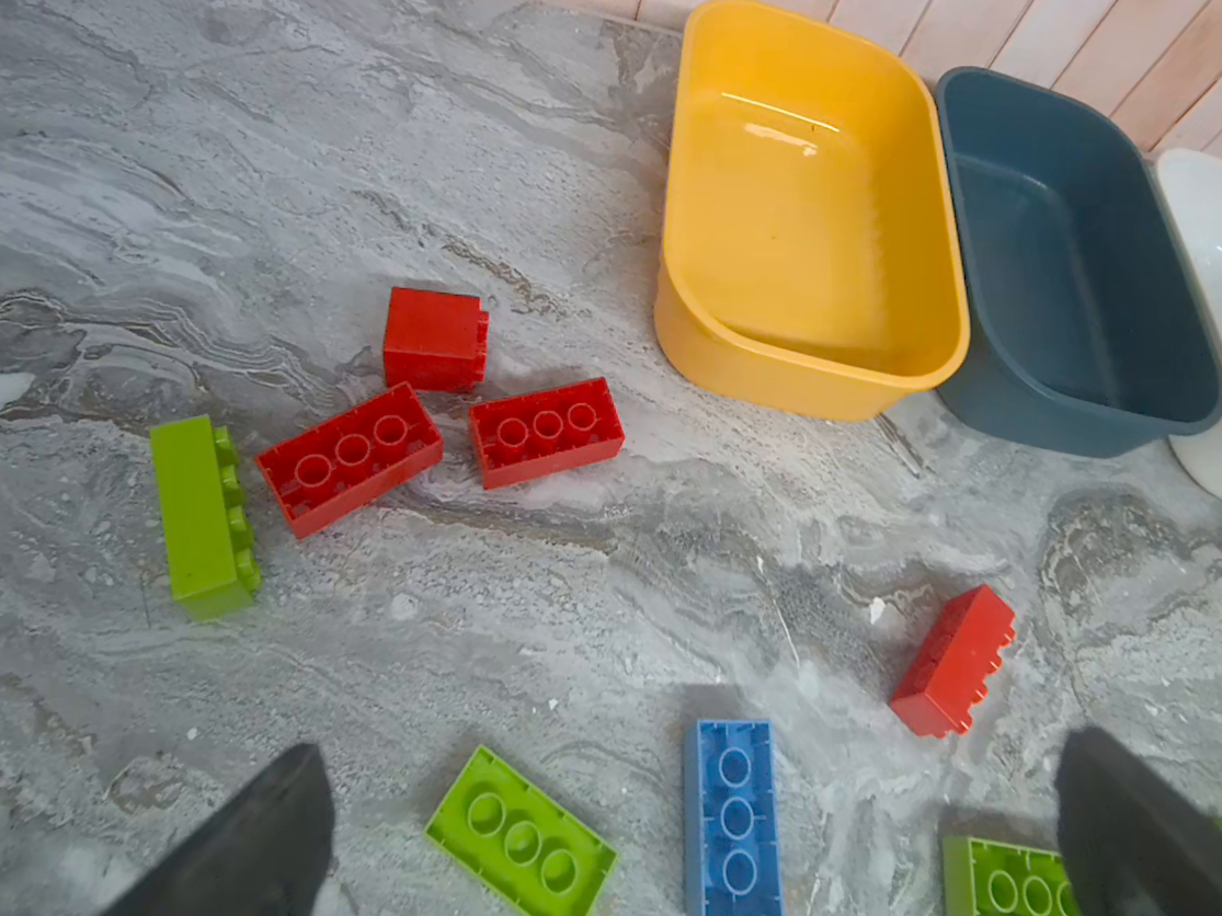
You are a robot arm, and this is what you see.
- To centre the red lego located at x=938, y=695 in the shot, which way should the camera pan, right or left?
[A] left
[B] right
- B
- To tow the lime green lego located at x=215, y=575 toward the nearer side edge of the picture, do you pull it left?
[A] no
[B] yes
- B
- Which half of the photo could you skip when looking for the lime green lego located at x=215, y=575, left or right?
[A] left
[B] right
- B
